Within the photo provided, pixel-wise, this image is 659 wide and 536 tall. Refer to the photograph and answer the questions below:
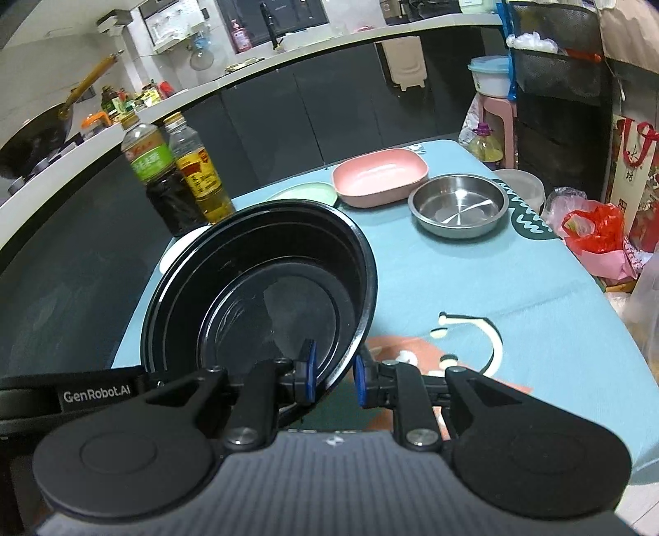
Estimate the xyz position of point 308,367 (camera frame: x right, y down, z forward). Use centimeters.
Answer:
(-0.8, 3.4, 10.7)

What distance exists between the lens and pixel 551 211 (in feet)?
2.488

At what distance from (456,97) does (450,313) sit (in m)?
1.619

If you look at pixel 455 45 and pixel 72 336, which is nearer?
pixel 72 336

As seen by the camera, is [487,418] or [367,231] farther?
[367,231]

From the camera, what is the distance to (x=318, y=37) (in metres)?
1.579

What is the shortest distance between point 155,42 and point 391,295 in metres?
2.132

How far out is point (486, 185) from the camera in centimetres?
35.2

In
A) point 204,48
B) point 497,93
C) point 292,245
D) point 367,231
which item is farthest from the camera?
point 204,48

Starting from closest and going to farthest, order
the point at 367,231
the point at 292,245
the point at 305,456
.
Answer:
the point at 305,456
the point at 292,245
the point at 367,231

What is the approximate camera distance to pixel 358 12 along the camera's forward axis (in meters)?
1.454

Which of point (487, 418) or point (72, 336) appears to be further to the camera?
point (72, 336)

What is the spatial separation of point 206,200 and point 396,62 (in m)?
1.230

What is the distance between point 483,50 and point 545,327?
172.9cm

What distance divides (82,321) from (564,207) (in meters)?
1.219

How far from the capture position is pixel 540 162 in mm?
857

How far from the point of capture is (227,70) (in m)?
1.488

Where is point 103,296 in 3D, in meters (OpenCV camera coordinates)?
(-0.439, 0.044, 0.468)

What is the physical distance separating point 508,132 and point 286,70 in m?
1.079

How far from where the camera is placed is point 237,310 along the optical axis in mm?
216

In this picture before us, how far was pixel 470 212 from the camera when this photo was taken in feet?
1.149

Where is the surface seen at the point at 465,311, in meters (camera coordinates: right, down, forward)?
(0.119, 0.034, 0.256)

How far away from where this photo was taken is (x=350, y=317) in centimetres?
17.8
